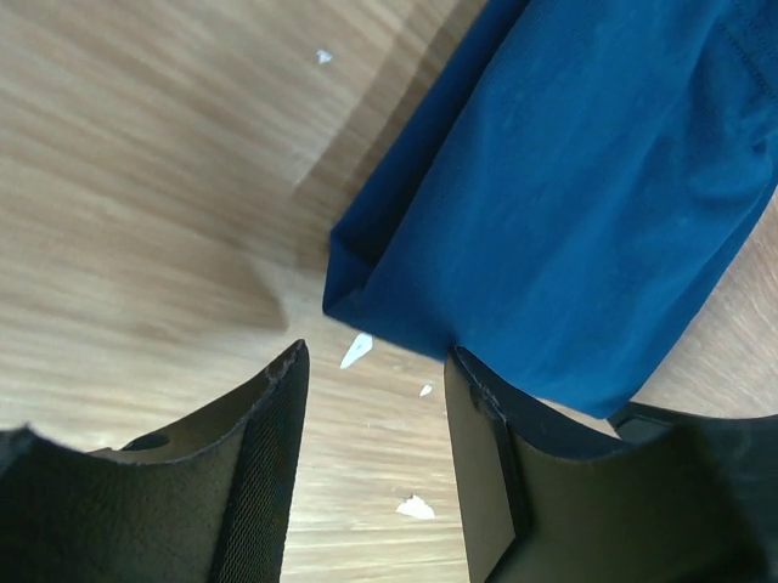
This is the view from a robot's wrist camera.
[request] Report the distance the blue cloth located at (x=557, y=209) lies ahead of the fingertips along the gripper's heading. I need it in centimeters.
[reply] About 5.3 centimeters.
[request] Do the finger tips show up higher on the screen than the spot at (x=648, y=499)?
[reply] Yes.
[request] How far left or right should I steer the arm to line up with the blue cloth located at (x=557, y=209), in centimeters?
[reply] Right 6.5 centimeters.
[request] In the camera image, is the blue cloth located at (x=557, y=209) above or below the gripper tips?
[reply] Above.
